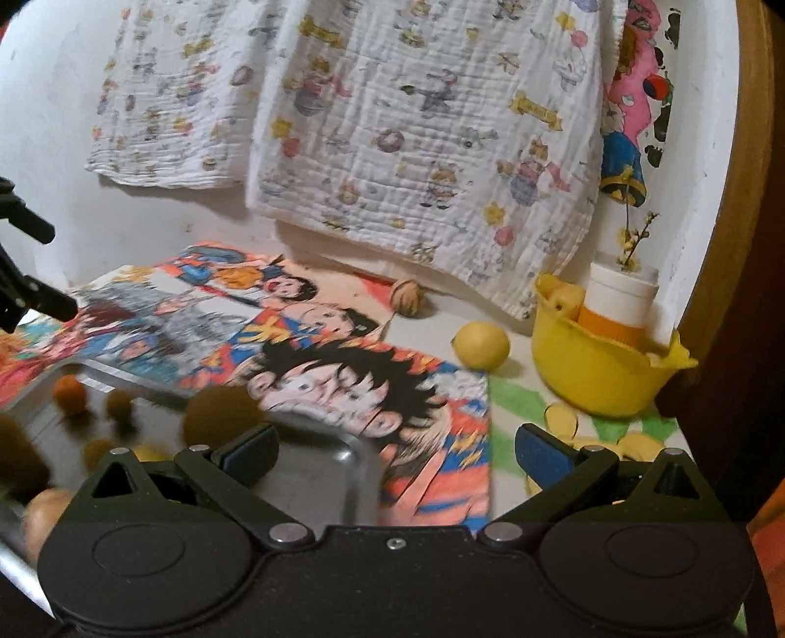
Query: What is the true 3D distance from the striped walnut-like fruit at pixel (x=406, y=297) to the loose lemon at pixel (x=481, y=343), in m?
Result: 0.138 m
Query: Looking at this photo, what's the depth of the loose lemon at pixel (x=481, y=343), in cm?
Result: 38.5 cm
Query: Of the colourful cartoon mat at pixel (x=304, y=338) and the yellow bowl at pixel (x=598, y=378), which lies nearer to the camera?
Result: the yellow bowl
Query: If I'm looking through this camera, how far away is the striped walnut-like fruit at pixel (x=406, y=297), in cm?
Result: 48.3 cm
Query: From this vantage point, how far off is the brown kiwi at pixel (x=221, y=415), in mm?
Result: 207 mm
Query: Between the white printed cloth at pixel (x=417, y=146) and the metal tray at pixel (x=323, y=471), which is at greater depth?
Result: the white printed cloth
